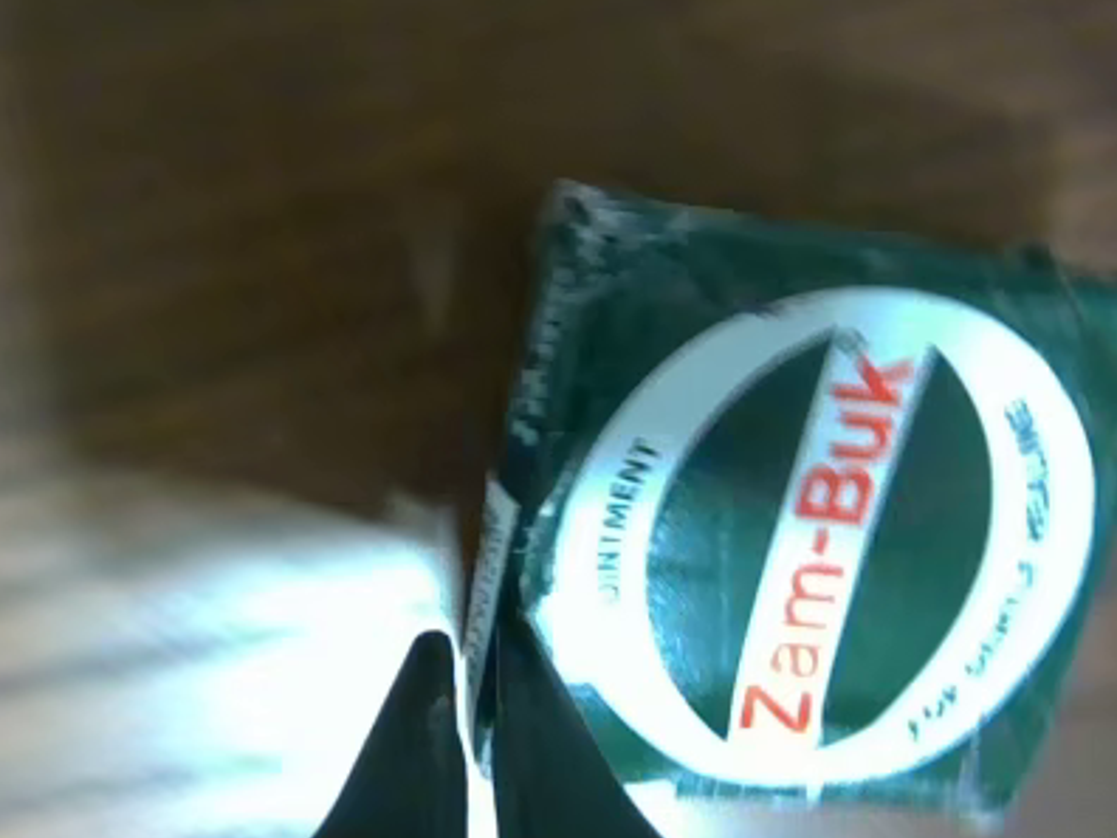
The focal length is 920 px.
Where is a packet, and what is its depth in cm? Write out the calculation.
Position in the image: (836, 416)
Endpoints: (494, 475), (1105, 565)
Size in the image = sqrt((1105 - 494)**2 + (565 - 475)**2) = 618 px
True size ~ 6.0 cm
Distance from the camera = focal length * true size / size in the image = 920 * 6.0 / 618 = 8.9 cm
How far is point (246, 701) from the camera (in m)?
0.118
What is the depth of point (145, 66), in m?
0.098
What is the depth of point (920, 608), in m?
0.087
